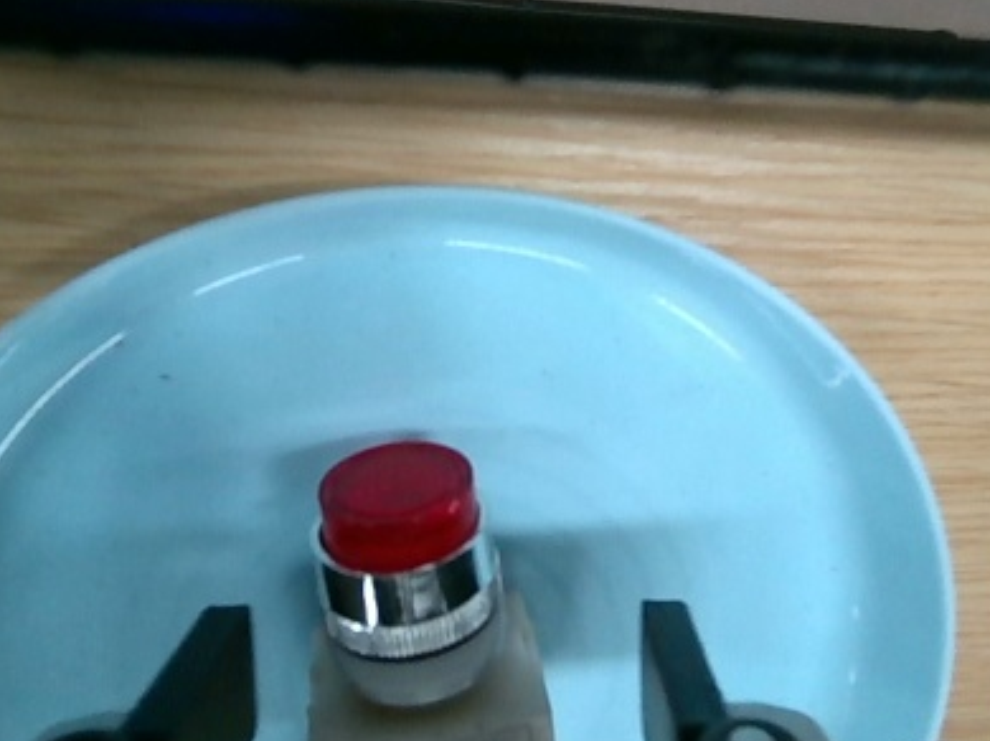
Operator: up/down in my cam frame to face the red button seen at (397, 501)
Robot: Up.
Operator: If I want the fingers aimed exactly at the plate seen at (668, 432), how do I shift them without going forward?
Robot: 37 mm right, 35 mm up.
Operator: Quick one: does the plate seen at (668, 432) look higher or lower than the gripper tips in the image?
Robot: Higher.
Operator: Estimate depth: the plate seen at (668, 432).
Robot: 169 mm.
